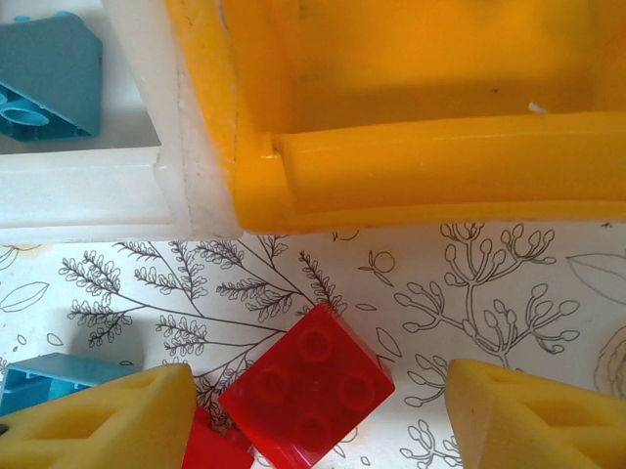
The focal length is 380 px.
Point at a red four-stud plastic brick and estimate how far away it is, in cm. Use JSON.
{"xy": [308, 392], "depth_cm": 10.5}
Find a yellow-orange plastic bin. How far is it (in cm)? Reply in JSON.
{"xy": [440, 176], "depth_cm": 8.8}
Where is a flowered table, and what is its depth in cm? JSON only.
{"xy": [469, 294], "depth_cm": 12.1}
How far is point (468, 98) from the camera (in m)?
0.126
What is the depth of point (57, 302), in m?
0.138
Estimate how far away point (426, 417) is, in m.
0.118
